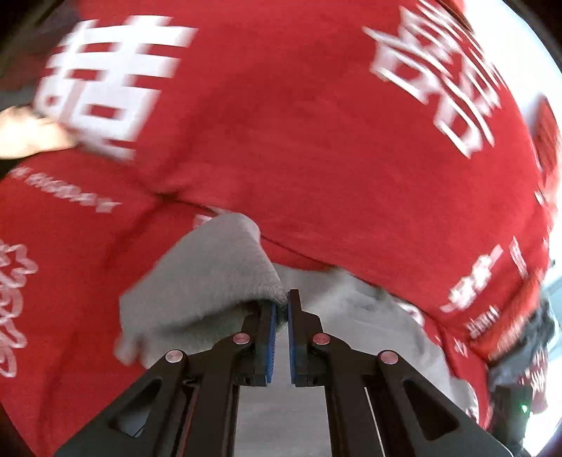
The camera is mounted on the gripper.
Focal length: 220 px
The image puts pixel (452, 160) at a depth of 22.1 cm.
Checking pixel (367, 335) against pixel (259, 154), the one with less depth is pixel (259, 154).
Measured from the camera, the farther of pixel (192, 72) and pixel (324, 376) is pixel (192, 72).
